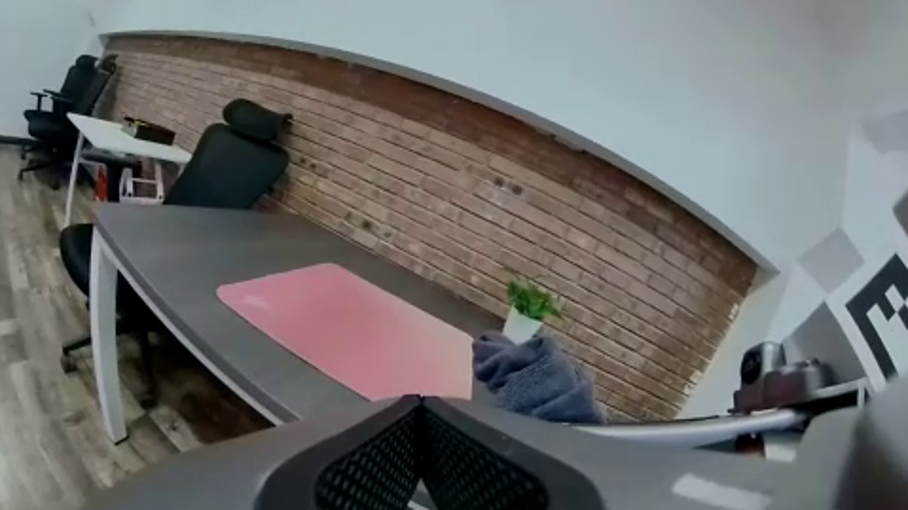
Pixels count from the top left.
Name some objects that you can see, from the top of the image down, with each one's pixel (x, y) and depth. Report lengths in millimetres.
black office chair: [234, 163]; 1057 mm
green potted plant: [529, 304]; 815 mm
pink desk mat: [361, 336]; 493 mm
blue-gray towel: [533, 378]; 122 mm

